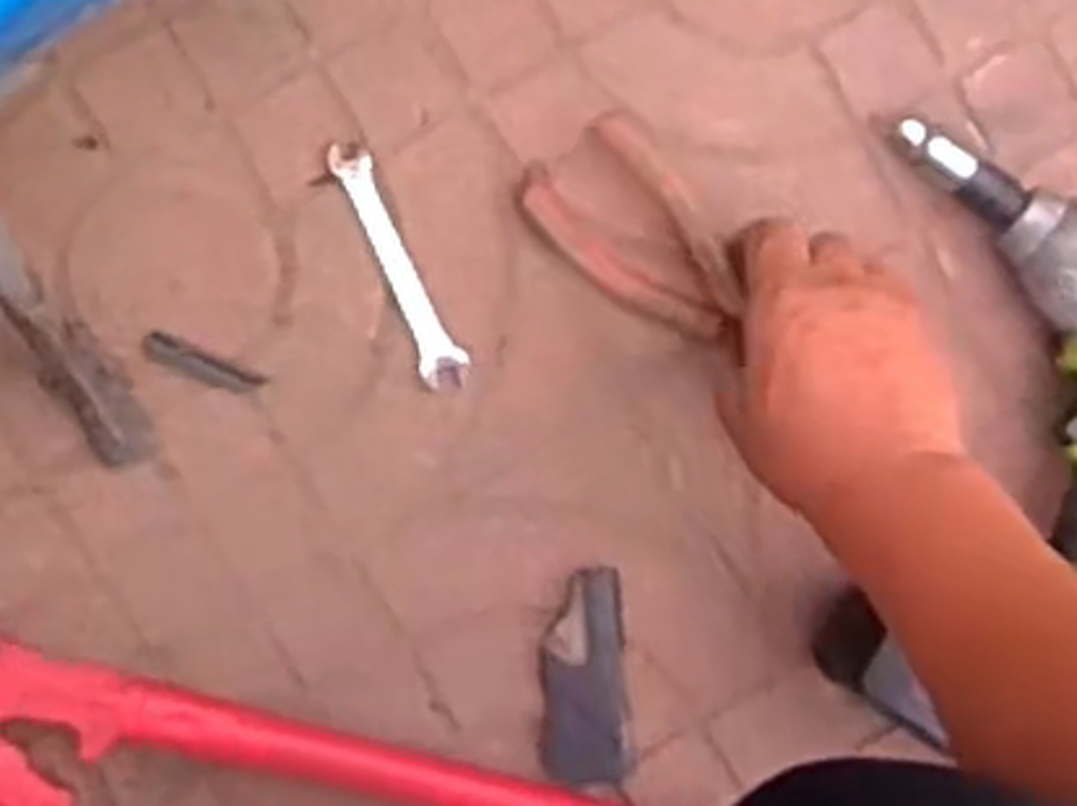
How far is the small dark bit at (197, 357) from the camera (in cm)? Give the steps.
Edges: (142, 339), (260, 389)
Physical span parallel to the image plane ≈ 5.6 cm
Span in the image = √((260 − 142)² + (389 − 339)²) = 128 px
Focal length ≈ 1770 px
Depth = focal length × physical span / span in the image = 1770 × 5.6 / 128 = 77.4 cm
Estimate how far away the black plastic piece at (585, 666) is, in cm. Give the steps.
Edges: (585, 567), (585, 792)
Physical span parallel to the image plane ≈ 10.2 cm
Span in the image = 792 − 567 = 225 px
Depth = focal length × physical span / span in the image = 1770 × 10.2 / 225 = 80.2 cm
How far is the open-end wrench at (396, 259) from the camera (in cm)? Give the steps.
Edges: (346, 143), (454, 388)
Physical span parallel to the image plane ≈ 11.7 cm
Span in the image = √((454 − 346)² + (388 − 143)²) = 268 px
Depth = focal length × physical span / span in the image = 1770 × 11.7 / 268 = 77.3 cm
